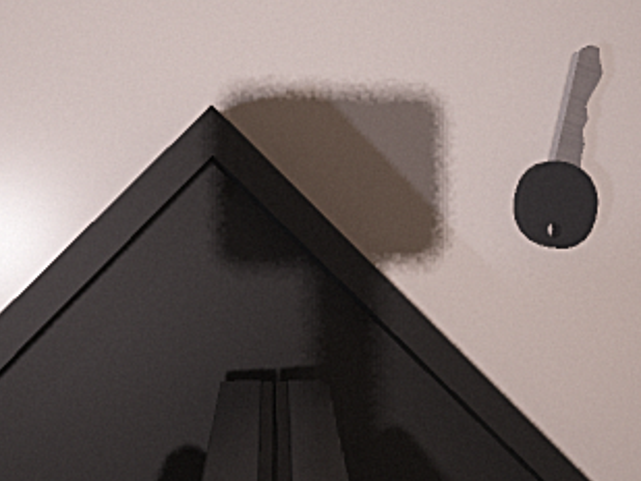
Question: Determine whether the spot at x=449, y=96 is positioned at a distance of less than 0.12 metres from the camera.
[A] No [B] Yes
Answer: [A]

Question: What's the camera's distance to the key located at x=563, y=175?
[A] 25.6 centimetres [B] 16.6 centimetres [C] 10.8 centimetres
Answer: [B]

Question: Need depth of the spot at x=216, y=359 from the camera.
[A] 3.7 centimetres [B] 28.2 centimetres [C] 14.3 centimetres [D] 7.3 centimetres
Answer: [C]

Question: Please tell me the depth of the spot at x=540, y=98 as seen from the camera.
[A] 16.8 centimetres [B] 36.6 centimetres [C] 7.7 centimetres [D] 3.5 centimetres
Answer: [A]

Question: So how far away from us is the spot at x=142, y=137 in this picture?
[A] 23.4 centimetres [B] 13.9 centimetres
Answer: [B]

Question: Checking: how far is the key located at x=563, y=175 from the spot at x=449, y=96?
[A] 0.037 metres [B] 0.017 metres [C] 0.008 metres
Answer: [A]

